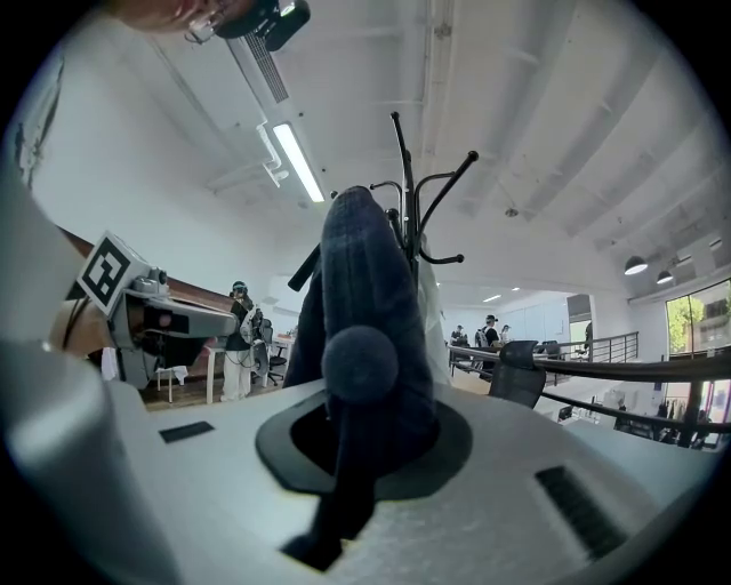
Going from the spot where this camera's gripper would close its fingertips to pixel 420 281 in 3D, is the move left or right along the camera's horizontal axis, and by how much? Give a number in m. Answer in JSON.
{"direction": "right", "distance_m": 0.148}

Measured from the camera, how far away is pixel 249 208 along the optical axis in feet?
8.708

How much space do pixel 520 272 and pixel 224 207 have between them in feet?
18.035

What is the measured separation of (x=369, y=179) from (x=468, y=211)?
2046 millimetres

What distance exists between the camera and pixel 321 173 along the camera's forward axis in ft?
7.769

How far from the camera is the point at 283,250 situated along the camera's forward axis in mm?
3492

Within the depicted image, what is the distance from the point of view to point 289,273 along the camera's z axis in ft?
11.111

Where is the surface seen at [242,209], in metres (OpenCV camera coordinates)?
(-2.206, -1.395, 2.523)

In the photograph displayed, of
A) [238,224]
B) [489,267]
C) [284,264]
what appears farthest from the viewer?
[284,264]

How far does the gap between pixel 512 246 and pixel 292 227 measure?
472.0 cm

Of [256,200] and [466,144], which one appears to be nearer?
[466,144]

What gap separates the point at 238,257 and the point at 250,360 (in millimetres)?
1810

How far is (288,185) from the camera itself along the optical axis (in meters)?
2.403

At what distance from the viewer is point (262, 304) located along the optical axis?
3220mm

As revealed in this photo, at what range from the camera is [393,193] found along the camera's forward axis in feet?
9.016

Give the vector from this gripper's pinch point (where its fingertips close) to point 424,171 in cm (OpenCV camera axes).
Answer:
(85.9, -177.3, 209.6)

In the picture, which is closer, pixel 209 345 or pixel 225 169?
pixel 209 345

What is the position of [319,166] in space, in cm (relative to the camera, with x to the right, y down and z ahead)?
(-71.8, -184.3, 224.2)

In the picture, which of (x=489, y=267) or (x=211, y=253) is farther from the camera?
(x=489, y=267)

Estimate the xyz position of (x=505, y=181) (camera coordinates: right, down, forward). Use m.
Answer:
(2.292, -1.770, 2.116)

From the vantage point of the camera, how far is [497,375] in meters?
0.970

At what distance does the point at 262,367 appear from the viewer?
6.391 ft

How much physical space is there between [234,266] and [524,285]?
5.477 meters

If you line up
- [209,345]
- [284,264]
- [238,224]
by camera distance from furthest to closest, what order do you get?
[284,264], [238,224], [209,345]

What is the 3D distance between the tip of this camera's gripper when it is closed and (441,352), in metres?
0.389

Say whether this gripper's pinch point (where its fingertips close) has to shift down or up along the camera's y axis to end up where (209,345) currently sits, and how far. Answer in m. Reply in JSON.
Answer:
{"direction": "down", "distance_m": 0.647}

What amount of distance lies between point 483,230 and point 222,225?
4815 mm
